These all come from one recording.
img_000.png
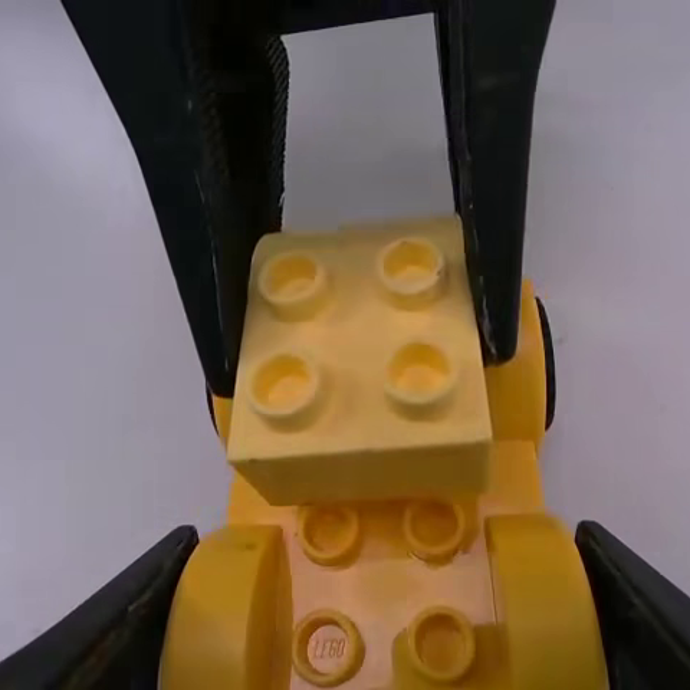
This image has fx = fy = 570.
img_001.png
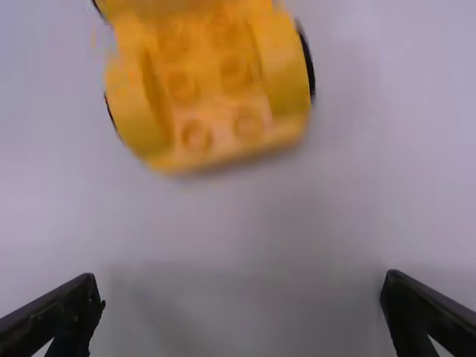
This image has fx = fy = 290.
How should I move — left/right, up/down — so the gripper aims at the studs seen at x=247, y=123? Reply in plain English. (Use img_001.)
Correction is 0.2cm right and 5.0cm up.
